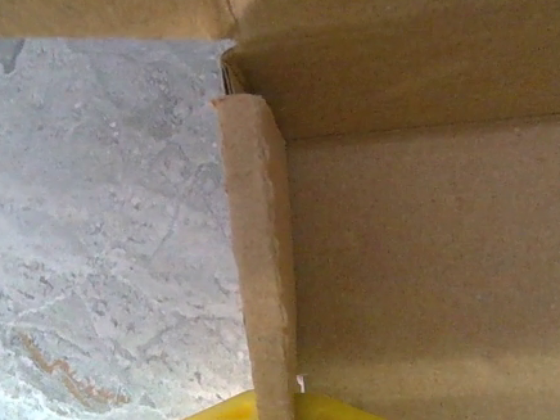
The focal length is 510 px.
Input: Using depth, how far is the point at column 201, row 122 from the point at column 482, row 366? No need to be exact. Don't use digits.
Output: eight centimetres
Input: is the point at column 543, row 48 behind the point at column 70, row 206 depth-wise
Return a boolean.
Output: false
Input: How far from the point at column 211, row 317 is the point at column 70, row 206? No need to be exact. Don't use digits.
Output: five centimetres
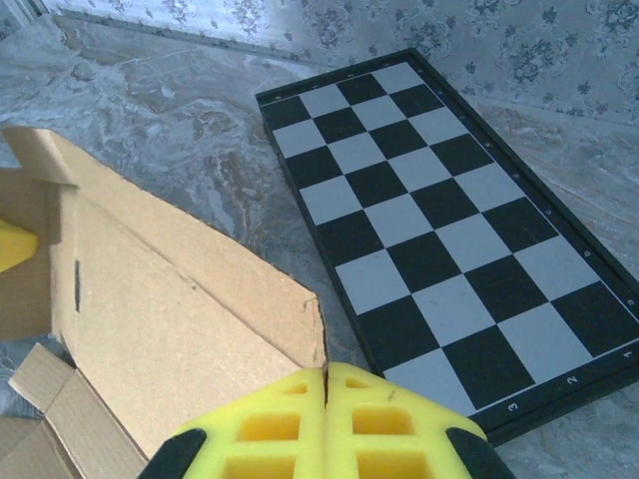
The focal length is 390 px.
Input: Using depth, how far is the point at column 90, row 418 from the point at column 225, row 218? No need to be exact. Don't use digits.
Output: nineteen centimetres
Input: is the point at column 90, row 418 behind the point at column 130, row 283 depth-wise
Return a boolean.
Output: true
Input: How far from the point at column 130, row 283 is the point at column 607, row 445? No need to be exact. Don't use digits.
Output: thirty centimetres
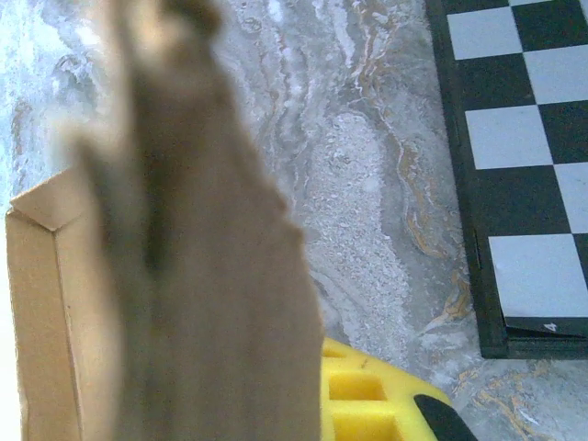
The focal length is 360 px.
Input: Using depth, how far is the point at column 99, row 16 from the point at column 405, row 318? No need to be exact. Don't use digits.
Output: forty-two centimetres
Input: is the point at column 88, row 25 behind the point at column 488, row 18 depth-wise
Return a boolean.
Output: true
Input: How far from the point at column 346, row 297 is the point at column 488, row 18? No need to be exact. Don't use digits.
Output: twenty-one centimetres
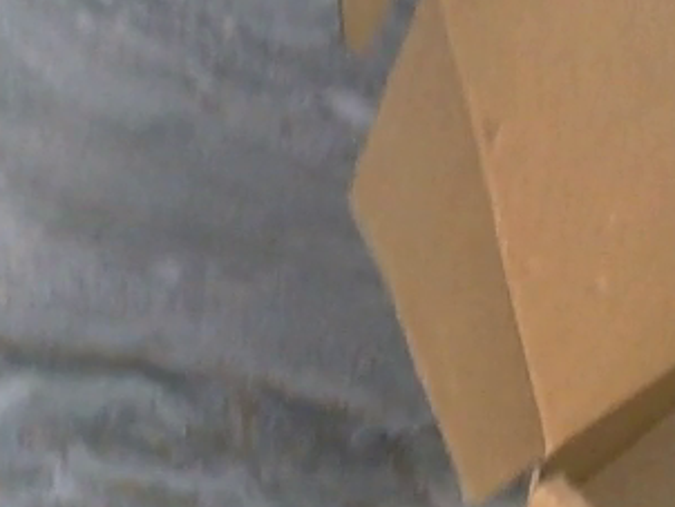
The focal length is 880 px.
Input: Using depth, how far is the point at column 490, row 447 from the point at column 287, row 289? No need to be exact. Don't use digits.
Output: thirteen centimetres
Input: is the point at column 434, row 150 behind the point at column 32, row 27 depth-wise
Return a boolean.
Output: false
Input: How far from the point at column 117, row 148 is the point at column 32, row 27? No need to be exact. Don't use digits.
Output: seven centimetres
